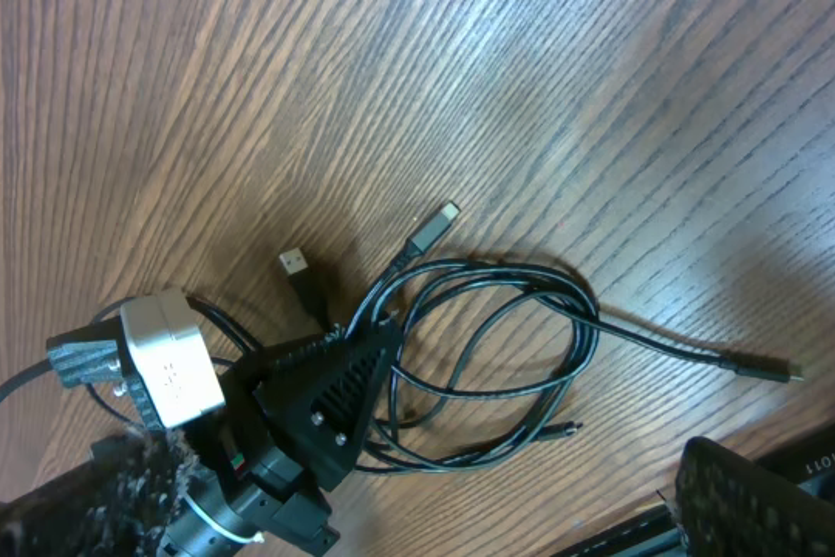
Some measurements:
Input: Robot, how far forward along the gripper's pointing direction is the silver-tipped plug at column 438, row 223 from your fingertips? Roughly is fine.
Output: approx. 7 in
